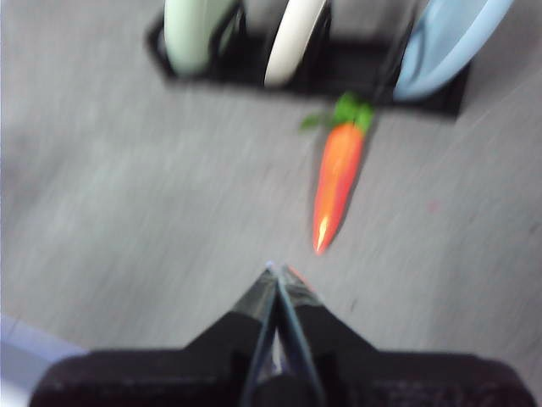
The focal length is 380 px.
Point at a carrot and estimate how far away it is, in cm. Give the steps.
Pixel: (352, 116)
Edge pixels: (320, 170), (353, 179)
Span in pixels = √((353 − 320)² + (179 − 170)²) = 34 px
Real span ≈ 3.7 cm
Distance from the camera = focal length × real span ÷ span in pixels = 380 × 3.7 ÷ 34 = 41.4 cm
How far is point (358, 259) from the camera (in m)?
0.37
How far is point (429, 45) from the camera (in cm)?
41.7
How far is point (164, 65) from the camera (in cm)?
52.5
